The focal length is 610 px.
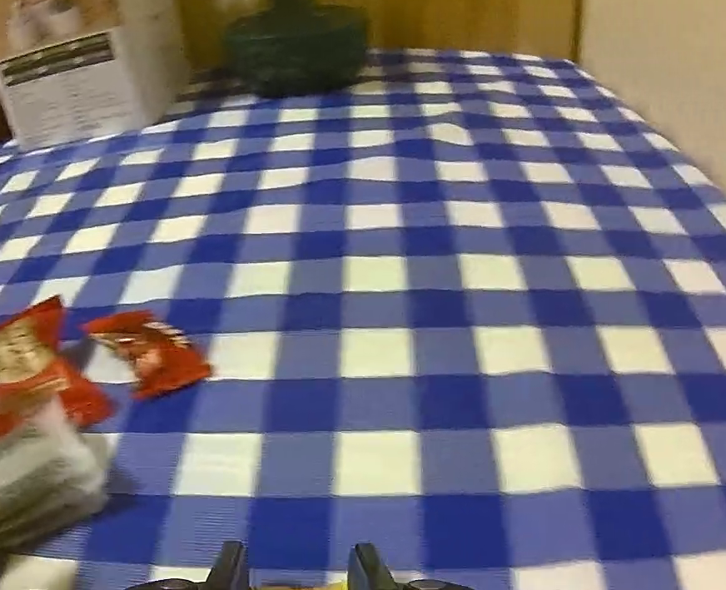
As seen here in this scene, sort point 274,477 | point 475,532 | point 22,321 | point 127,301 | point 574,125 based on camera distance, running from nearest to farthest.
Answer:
point 475,532, point 274,477, point 22,321, point 127,301, point 574,125

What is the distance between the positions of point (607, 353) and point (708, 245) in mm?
126

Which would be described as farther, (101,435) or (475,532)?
(101,435)

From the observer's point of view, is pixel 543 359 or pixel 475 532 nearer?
pixel 475 532

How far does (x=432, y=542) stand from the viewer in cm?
17.8

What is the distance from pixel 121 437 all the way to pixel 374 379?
3.89 inches

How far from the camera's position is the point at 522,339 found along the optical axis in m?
0.253

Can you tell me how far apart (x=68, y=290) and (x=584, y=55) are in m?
0.543

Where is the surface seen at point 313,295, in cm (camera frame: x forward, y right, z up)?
(28.3, -2.2, 0.0)

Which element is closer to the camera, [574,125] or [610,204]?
[610,204]

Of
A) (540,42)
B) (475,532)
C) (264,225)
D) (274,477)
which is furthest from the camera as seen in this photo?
(540,42)

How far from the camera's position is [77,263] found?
0.322m

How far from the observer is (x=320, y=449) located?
210 millimetres

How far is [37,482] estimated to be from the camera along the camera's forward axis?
178mm

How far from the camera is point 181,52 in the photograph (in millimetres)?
552

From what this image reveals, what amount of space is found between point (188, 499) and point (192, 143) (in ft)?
1.035

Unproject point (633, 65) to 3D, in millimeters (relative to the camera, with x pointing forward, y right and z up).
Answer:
(489, 238, 210)

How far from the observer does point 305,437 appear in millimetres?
215

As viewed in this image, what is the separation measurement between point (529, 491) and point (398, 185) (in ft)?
0.717

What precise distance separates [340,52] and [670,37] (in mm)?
266

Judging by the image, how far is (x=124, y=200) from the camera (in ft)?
1.250

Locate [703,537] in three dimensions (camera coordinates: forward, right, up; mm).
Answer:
(172, 115, -73)

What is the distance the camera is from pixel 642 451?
203 millimetres
